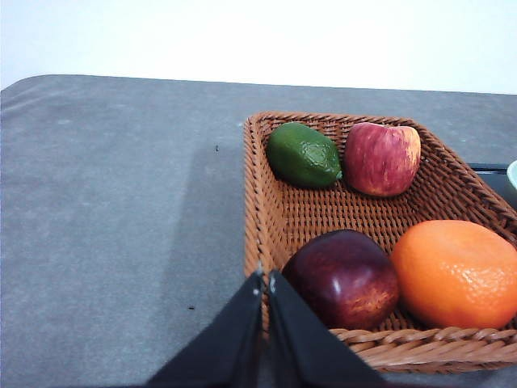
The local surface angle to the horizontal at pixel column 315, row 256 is 29°.
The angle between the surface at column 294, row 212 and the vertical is 88°.
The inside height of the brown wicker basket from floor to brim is 55mm.
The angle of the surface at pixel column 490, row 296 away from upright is 42°.
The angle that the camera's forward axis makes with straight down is 57°.
